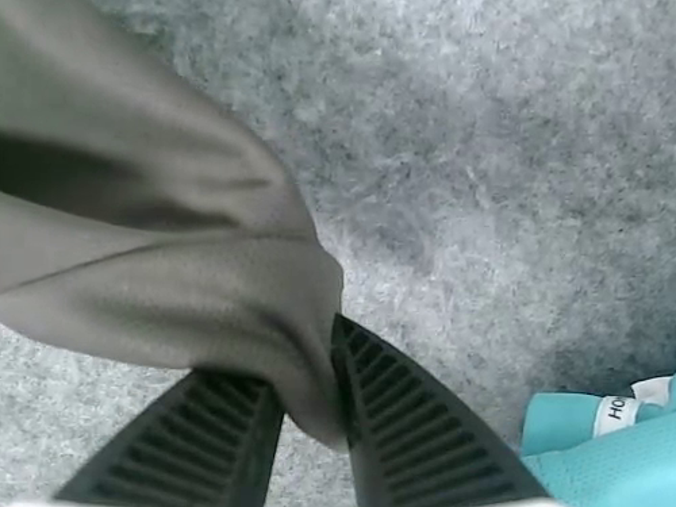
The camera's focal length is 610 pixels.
Q1. The spot at (x=633, y=179) and the spot at (x=102, y=440): which is further from the camera?
A1. spot at (x=102, y=440)

Q2. Please report the distance between the lens and the spot at (x=215, y=161). [meters] Leave out the unit.
A2. 0.146

Q3. Compute the depth of the spot at (x=346, y=77) in camera coordinates. [meters] Leave out the unit.
A3. 0.166

Q4. What distance is the spot at (x=148, y=390) from the camera at? [meters] Leave out the unit.
A4. 0.205

